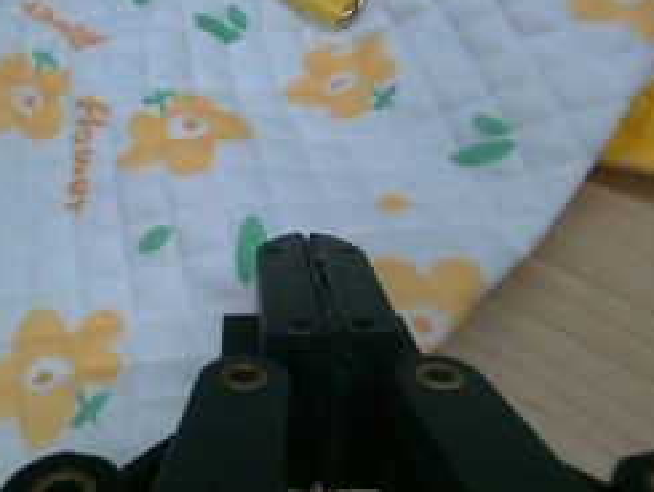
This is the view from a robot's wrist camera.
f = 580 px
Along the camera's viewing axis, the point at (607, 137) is 5.5 in out.
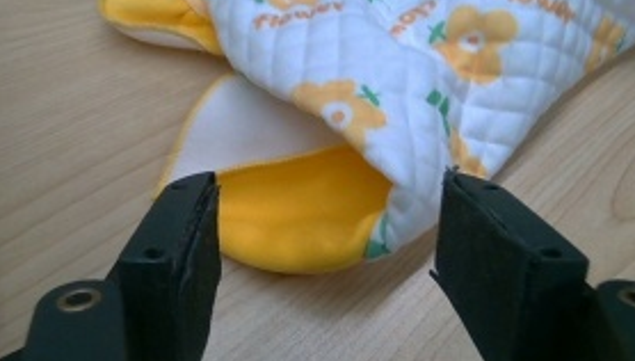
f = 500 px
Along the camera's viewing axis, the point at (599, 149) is 7.7 in out.
